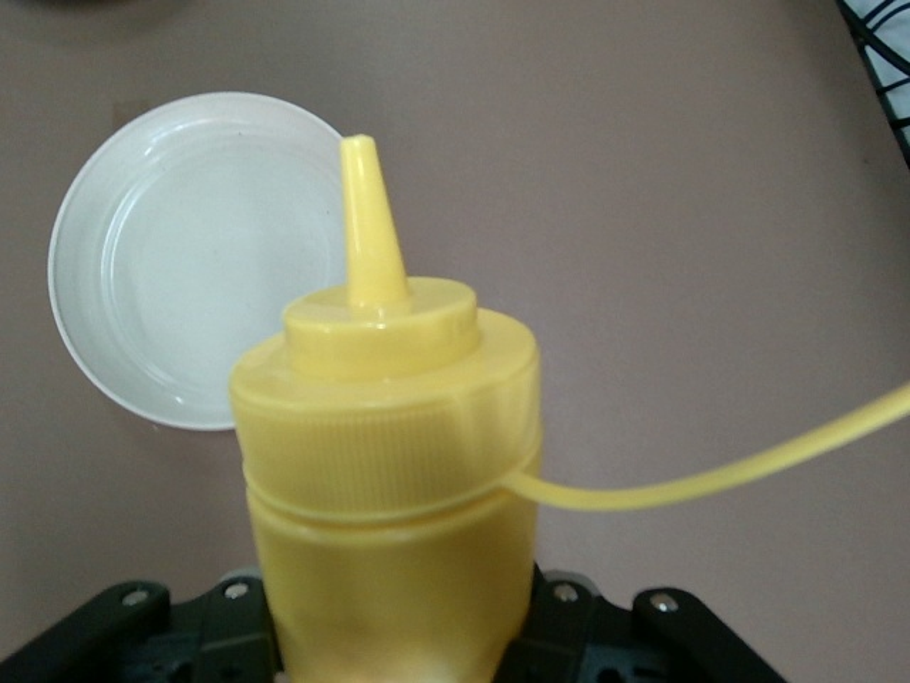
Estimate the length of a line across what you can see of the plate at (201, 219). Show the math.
Actual size ≈ 19.6 cm
Opposite edges: (93, 381), (301, 108)
Size in the image = sqrt((301 - 93)^2 + (381 - 108)^2) = 343 px
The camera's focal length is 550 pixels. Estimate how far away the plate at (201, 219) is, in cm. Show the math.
Distance from the camera = focal length * actual size / size in the image = 550 * 19.6 / 343 = 31.4 cm
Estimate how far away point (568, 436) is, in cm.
32.0
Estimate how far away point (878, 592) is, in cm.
30.4
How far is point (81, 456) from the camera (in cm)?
32.7
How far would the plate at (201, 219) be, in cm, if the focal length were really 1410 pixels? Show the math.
Distance from the camera = focal length * actual size / size in the image = 1410 * 19.6 / 343 = 80.6 cm
